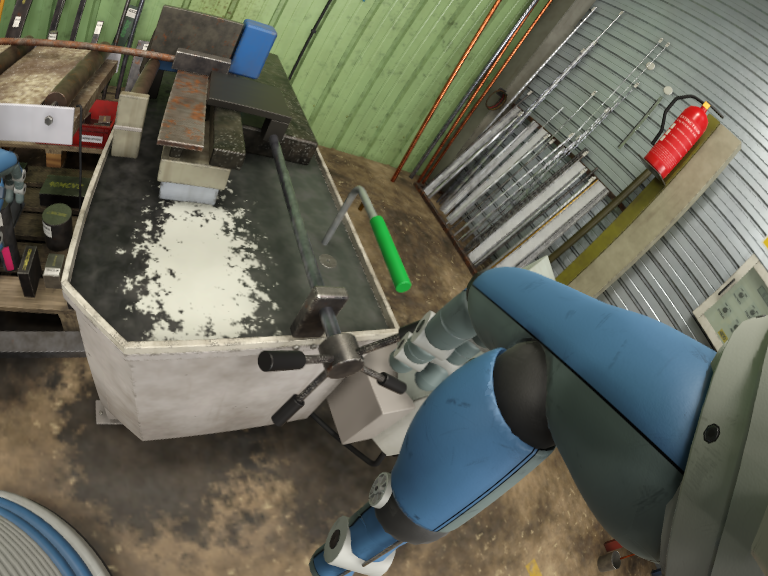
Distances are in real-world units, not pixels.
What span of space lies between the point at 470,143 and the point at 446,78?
0.613 m

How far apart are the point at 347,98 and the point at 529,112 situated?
1.386 m

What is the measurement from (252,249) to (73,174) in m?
1.142

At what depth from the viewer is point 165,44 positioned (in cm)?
73.1

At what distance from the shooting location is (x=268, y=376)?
2.334 ft

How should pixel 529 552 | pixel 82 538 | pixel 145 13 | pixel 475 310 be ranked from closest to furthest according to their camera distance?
1. pixel 475 310
2. pixel 82 538
3. pixel 529 552
4. pixel 145 13

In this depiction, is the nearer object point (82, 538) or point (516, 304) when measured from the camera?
point (516, 304)

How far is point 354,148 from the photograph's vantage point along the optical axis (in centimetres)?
278.5

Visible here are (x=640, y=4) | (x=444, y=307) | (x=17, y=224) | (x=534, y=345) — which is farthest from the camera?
(x=640, y=4)

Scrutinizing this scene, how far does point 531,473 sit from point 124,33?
3.249m

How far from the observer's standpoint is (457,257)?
2562 mm

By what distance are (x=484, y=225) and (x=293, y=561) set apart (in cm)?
272.2

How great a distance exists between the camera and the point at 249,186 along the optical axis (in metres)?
0.841

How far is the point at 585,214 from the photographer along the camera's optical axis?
2140 millimetres

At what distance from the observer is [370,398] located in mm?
806

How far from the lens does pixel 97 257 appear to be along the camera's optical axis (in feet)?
1.615

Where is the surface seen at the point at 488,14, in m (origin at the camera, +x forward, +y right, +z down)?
(2.027, 0.754, -1.974)

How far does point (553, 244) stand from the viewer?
242.0 cm

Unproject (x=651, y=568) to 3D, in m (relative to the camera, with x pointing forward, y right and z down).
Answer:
(1.409, 1.766, 1.851)

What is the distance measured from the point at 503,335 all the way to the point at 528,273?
0.037 m

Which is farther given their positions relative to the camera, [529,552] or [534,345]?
[529,552]

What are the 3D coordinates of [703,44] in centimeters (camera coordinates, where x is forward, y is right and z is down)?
(134.8, 213.9, -163.0)

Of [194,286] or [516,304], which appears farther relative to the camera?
[194,286]
